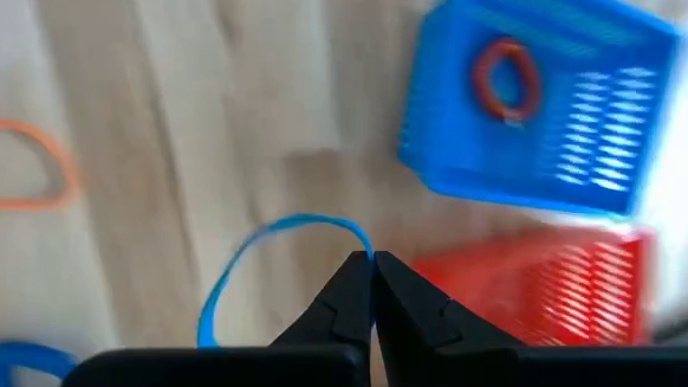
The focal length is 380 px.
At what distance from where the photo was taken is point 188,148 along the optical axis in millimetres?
200

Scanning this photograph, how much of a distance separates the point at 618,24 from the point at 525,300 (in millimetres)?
195

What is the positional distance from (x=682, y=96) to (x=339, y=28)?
0.313 metres

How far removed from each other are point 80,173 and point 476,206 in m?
0.237

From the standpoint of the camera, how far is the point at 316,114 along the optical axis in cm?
22.1

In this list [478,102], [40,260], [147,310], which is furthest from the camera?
[478,102]

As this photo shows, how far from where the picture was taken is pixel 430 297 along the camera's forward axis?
7.5cm

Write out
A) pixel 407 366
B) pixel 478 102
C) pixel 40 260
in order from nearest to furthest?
1. pixel 407 366
2. pixel 40 260
3. pixel 478 102

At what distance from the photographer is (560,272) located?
0.286 meters

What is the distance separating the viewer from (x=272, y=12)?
0.205 metres

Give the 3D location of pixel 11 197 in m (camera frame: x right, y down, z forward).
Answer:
(-0.156, 0.002, 0.176)

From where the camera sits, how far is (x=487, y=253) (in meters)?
0.271

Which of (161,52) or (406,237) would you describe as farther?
(406,237)

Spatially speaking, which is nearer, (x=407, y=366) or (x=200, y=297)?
(x=407, y=366)

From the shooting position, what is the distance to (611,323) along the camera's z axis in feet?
0.858

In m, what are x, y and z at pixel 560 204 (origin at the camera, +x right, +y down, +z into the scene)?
(0.122, 0.006, 0.215)

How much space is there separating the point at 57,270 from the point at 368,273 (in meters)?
0.179

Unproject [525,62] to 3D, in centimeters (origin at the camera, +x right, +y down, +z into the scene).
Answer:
(11.7, -8.5, 24.7)

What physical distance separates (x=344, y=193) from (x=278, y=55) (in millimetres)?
87

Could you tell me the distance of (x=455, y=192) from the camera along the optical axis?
188 millimetres

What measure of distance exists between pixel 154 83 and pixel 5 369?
0.160 m

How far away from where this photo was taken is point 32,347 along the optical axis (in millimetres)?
187

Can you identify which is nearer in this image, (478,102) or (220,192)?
(220,192)
